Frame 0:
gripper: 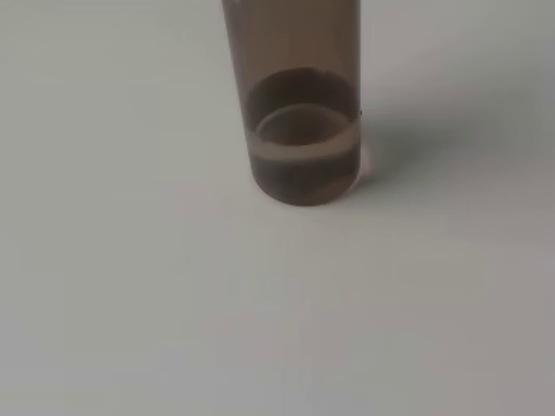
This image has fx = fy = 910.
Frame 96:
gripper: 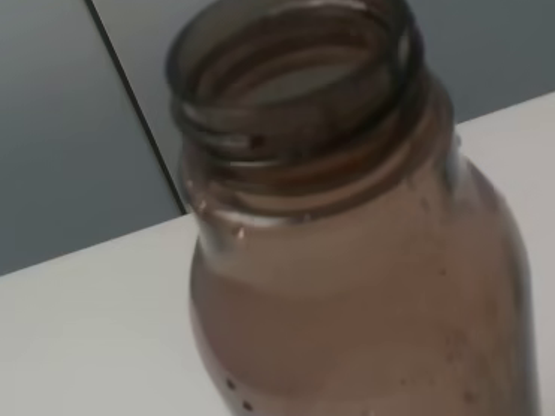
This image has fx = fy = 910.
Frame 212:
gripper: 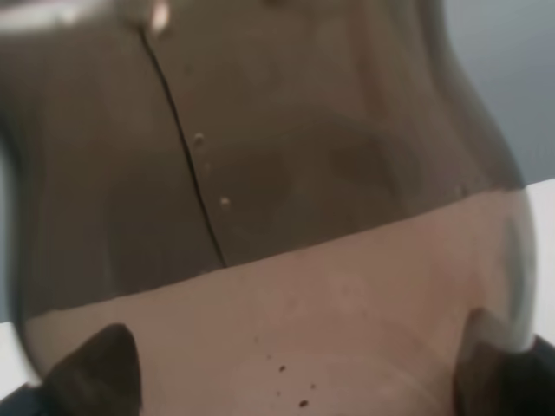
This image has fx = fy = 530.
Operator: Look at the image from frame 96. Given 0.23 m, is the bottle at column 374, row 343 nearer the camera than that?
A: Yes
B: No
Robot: A
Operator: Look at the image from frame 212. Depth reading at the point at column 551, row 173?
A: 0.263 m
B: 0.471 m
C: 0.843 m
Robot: B
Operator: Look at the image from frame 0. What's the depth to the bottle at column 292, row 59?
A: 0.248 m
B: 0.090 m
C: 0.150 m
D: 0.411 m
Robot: D
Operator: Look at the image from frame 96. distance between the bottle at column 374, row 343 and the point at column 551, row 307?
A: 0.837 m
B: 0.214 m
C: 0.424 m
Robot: B
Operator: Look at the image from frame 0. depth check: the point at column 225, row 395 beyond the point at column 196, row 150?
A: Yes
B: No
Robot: B
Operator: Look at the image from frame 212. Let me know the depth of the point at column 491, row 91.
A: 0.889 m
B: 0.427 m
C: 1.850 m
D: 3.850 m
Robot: B
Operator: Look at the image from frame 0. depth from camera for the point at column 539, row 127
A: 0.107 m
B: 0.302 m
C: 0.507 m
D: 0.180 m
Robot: C
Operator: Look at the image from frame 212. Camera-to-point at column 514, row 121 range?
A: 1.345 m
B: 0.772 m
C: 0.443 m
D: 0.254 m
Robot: C
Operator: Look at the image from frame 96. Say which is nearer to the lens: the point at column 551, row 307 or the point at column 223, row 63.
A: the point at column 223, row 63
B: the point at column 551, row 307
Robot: A
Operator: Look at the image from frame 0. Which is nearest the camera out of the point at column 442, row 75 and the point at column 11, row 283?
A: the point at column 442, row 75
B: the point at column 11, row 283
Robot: B
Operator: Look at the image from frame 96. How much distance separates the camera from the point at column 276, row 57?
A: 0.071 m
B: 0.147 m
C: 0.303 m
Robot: B
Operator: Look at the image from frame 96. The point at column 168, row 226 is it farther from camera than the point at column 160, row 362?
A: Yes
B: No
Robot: A
